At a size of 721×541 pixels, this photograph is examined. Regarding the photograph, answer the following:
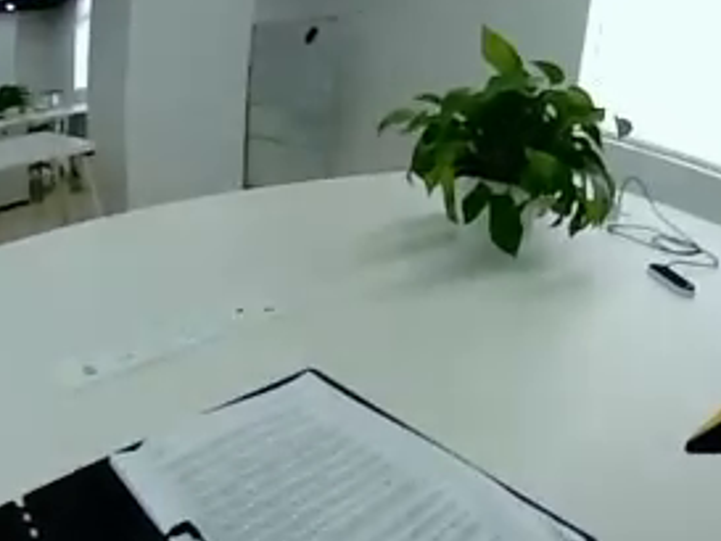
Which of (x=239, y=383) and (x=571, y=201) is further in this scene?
(x=571, y=201)

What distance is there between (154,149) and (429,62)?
149.8 centimetres

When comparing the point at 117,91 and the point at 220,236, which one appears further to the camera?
the point at 117,91

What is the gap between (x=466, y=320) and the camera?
0.682 m

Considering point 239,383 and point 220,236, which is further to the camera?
point 220,236

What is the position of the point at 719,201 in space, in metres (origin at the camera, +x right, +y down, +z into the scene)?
(1.485, -0.367, 1.993)

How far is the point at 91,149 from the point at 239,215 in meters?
1.543

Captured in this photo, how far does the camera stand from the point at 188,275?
0.768m

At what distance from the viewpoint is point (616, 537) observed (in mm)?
345

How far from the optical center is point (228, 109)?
3.056 metres

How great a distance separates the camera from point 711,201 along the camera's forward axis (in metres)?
2.016

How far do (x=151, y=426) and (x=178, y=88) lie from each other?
8.850ft

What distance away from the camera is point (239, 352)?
1.877 feet

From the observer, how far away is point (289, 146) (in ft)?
11.828

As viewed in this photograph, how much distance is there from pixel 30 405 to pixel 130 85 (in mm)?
2506

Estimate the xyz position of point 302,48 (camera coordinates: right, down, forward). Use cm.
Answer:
(-37.6, -142.7, 334.3)

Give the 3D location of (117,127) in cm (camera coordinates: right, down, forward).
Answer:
(-125.8, -79.6, 266.9)

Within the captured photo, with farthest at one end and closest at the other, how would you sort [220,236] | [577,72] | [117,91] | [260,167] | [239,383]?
[260,167], [117,91], [577,72], [220,236], [239,383]

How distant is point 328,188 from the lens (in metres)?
1.343

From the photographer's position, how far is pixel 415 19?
283.0 cm

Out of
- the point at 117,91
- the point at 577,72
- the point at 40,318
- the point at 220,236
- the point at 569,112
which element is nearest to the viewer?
the point at 40,318

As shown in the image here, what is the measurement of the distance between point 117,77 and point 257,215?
204.9cm

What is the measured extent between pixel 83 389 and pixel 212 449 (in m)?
0.181
